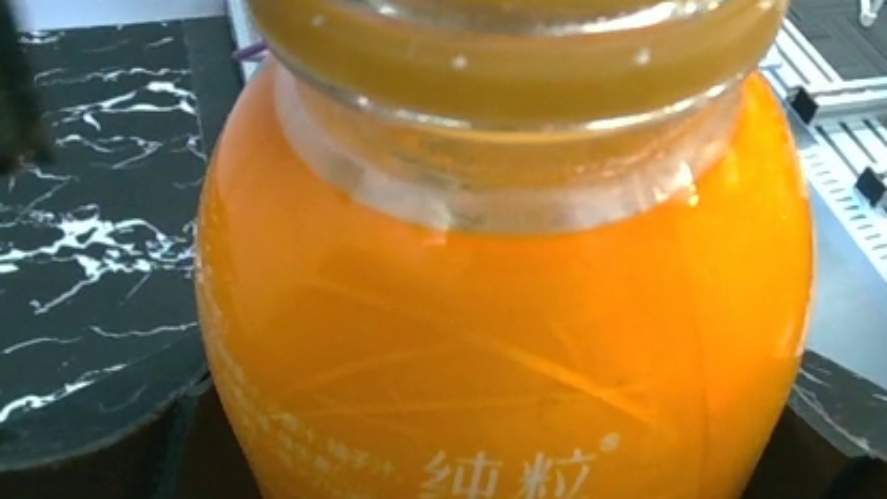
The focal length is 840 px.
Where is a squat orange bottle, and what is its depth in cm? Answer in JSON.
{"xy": [506, 255], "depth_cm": 6.4}
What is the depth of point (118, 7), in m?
0.792
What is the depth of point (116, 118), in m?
0.680
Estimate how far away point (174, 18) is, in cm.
82.9
